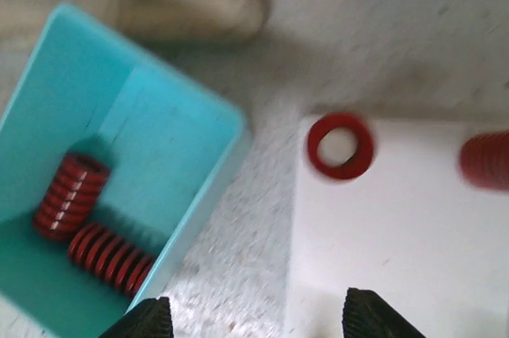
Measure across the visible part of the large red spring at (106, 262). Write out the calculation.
Actual span ≈ 2.7 cm
Endpoints: (98, 277), (122, 237)
Apparent span = √((122 − 98)² + (277 − 237)²) = 47 px
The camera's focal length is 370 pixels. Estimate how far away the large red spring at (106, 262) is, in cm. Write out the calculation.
Distance from the camera = focal length × actual span ÷ apparent span = 370 × 2.7 ÷ 47 = 21.3 cm
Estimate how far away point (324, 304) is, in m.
0.22
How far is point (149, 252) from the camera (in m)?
0.24
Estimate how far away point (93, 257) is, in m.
0.22
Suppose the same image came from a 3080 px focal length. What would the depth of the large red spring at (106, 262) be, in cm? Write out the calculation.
Distance from the camera = focal length × actual span ÷ apparent span = 3080 × 2.7 ÷ 47 = 176.9 cm
